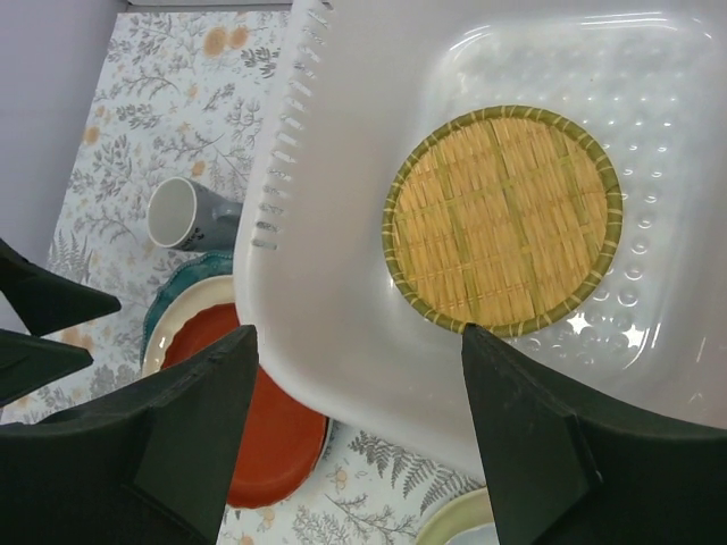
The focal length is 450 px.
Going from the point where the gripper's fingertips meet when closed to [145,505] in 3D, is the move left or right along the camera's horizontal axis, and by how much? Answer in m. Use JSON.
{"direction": "left", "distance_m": 0.035}

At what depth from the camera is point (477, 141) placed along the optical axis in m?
0.354

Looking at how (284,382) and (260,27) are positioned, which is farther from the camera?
(260,27)

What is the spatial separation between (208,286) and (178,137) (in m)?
0.253

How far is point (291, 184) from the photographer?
0.299m

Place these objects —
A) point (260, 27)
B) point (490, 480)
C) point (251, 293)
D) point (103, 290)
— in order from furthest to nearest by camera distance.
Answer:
point (103, 290) → point (260, 27) → point (251, 293) → point (490, 480)

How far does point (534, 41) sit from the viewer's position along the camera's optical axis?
359 millimetres

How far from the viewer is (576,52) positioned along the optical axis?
343mm

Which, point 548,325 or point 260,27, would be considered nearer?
point 548,325

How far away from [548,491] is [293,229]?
24.9cm

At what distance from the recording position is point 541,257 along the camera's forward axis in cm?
32.5

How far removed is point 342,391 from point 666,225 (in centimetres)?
24.6

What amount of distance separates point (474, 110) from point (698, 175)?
171mm

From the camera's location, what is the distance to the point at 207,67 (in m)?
0.552

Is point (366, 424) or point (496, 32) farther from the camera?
point (496, 32)

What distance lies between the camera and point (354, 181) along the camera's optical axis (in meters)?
0.352

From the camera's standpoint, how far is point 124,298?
57.6 centimetres

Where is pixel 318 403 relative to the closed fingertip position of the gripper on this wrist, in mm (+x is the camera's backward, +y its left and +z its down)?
(-100, 24, 51)

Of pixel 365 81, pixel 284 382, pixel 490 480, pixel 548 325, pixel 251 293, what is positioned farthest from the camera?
pixel 365 81

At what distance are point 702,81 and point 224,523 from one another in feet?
1.844

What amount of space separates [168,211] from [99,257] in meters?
0.257

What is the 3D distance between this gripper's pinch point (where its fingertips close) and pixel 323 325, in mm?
171

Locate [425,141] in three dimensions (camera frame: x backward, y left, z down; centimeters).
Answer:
(-36.9, -5.1, -11.3)

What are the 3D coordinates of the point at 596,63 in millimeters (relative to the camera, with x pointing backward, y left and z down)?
(-335, -177, -163)

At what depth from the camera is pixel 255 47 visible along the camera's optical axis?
1.692 ft

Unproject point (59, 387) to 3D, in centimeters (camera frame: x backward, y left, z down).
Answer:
(-62.3, 43.0, 15.6)

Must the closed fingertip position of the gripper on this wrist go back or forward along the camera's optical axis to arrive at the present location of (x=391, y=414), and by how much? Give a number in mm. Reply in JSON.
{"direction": "forward", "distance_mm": 88}
